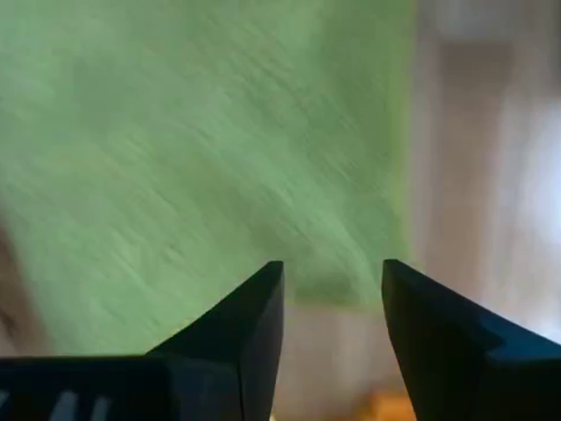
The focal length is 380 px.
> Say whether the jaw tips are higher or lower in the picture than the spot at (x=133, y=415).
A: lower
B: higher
B: higher
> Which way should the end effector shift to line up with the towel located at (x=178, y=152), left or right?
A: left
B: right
A: left
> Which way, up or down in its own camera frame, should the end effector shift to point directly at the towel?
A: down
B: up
B: up
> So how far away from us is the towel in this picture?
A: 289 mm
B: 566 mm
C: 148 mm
C: 148 mm
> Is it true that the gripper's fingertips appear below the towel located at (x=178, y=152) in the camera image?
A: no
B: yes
B: yes
